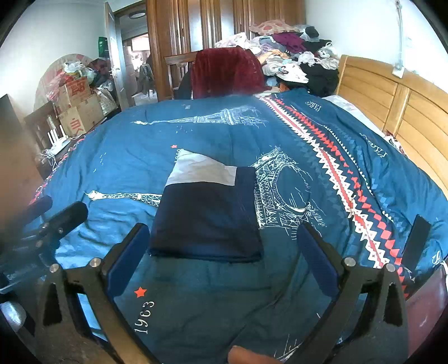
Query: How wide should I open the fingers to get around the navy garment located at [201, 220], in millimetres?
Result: It's about 254 mm across.
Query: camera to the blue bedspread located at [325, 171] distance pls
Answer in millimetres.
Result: Depth: 514 mm.
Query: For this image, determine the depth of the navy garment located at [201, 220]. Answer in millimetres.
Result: About 393 mm.
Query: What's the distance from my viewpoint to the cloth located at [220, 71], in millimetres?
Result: Approximately 1342 mm.
